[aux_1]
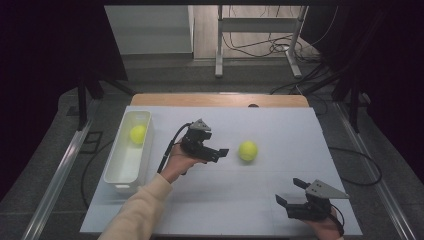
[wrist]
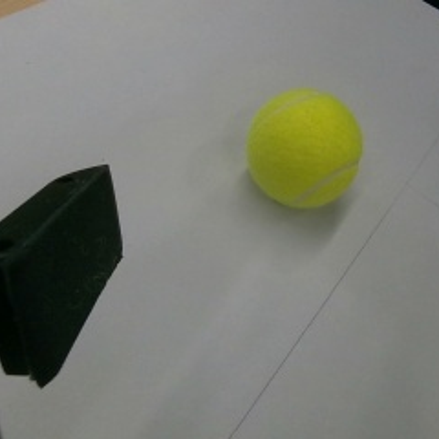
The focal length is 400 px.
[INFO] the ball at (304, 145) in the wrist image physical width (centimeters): 6
